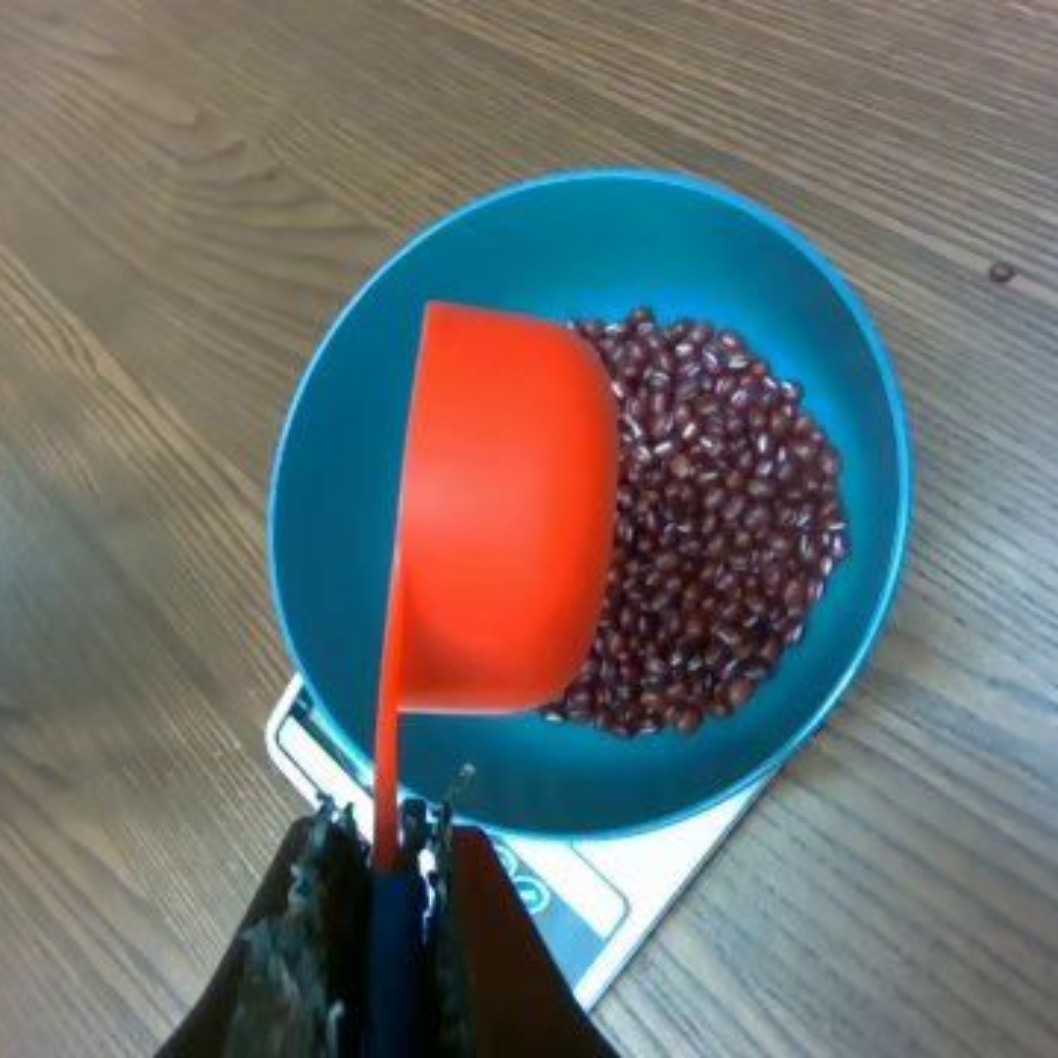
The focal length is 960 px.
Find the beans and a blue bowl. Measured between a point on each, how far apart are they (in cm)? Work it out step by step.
Beans: pixel (724, 545), depth: about 26.0 cm
Blue bowl: pixel (345, 386), depth: about 28.4 cm
Offset in the image plane: about 11.5 cm
Depth offset = 28.4 - 26.0 = 2.4 cm
Straight-line distance = sqrt(offset in the image plane^2 + depth offset^2) = sqrt(11.5^2 + 2.4^2) = 11.7 cm
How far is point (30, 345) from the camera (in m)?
0.506
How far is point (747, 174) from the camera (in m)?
0.329
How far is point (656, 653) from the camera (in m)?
0.265
